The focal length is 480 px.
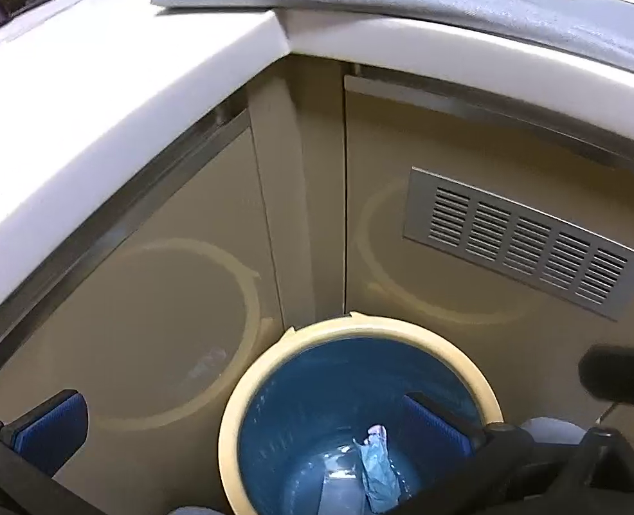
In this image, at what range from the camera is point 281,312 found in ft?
1.75

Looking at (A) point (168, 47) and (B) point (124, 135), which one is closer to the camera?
(B) point (124, 135)

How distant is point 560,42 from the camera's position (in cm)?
25.7

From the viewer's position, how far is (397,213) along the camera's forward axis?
0.44 metres

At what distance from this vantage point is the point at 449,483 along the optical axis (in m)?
0.07

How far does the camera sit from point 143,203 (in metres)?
0.28

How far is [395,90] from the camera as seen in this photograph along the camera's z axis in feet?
1.17

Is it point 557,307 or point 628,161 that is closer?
point 628,161

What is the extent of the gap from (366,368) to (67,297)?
39.2 cm

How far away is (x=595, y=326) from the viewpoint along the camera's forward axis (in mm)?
400

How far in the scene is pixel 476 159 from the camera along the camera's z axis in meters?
0.36

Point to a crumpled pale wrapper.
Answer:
[379,468]

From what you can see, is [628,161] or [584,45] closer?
[584,45]

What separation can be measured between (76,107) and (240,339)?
0.28m

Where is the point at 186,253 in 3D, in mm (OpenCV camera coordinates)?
(-93, -3, 333)

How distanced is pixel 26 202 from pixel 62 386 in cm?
12.7

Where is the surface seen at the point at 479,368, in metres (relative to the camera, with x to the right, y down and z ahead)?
(0.194, 0.127, 0.534)

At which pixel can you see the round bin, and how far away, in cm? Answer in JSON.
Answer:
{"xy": [360, 423], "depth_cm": 63.6}

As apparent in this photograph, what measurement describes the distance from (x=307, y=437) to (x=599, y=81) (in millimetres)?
548
